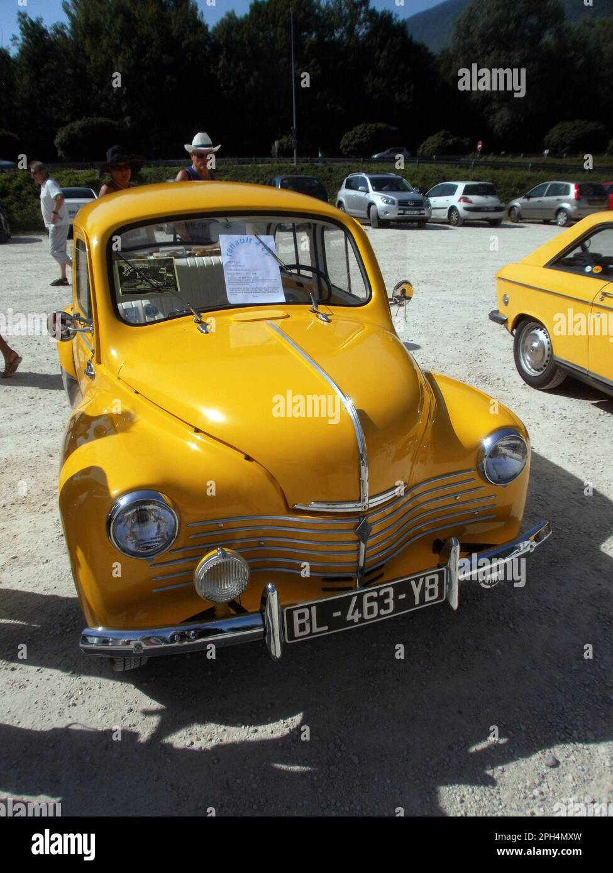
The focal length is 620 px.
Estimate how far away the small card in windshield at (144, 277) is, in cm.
340.8
